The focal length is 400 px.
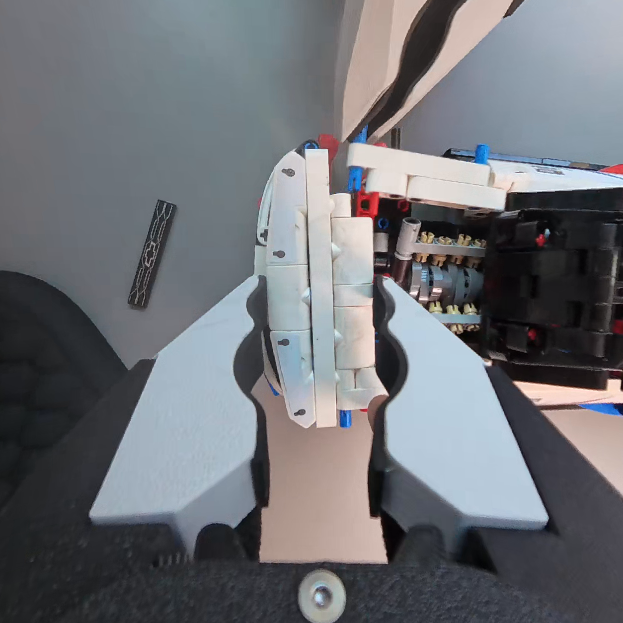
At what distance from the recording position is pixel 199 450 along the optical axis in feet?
0.24

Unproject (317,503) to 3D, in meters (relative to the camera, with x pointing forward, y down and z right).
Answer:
(0.202, 0.098, 0.004)

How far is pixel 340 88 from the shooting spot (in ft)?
0.45

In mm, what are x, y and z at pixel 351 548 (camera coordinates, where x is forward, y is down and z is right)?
(206, 124, 21)

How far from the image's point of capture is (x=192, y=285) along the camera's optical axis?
186mm

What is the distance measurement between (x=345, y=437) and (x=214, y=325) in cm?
12.1

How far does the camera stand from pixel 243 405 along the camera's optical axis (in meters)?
0.08

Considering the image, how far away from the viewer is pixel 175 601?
0.05 m

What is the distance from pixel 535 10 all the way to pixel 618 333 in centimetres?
16.4

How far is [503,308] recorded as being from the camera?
0.486 feet

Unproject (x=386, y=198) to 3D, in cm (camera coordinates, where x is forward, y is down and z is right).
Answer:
(15.8, -4.4, 3.0)

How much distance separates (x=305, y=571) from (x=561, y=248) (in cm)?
13.2

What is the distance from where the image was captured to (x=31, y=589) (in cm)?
5.4

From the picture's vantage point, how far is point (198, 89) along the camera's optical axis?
180mm

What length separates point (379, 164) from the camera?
0.14 metres
